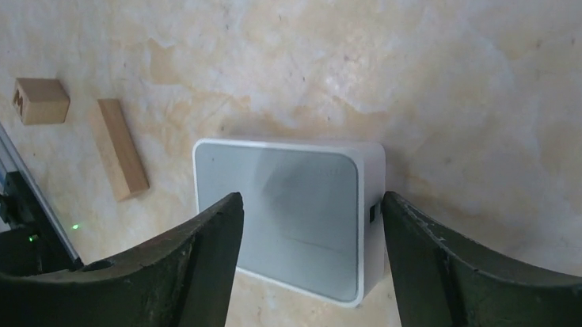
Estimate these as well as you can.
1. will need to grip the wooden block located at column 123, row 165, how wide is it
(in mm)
26 mm
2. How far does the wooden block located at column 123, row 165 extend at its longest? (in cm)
7.6 cm
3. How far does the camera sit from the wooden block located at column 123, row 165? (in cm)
24.5 cm
